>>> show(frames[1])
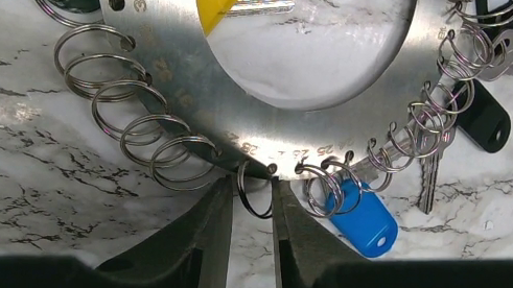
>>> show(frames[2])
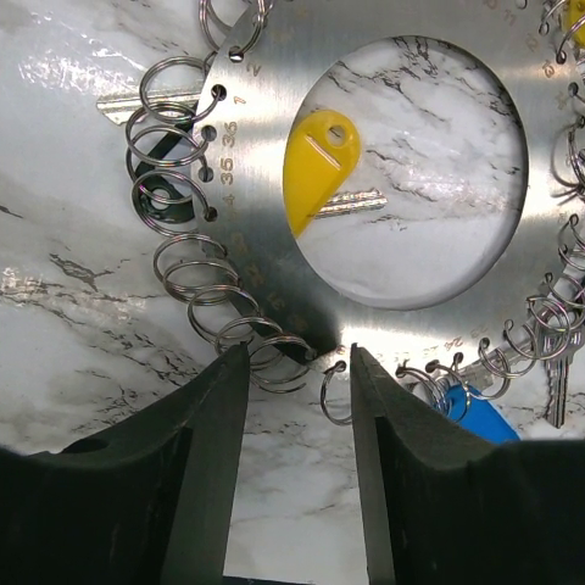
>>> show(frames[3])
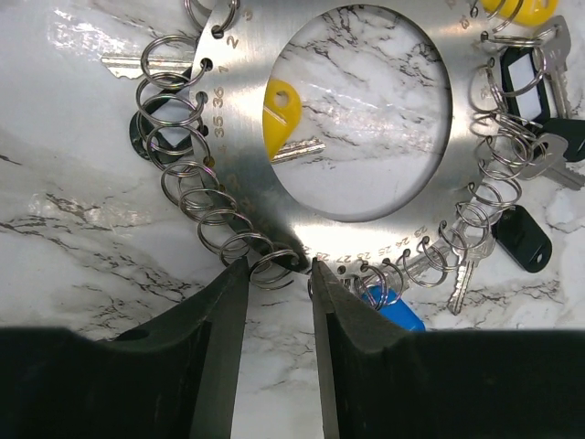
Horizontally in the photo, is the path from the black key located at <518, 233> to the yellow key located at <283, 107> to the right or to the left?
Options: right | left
left
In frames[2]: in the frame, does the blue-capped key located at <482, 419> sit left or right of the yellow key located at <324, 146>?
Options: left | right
right
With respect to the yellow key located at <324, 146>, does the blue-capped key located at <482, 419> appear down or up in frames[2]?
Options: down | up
down
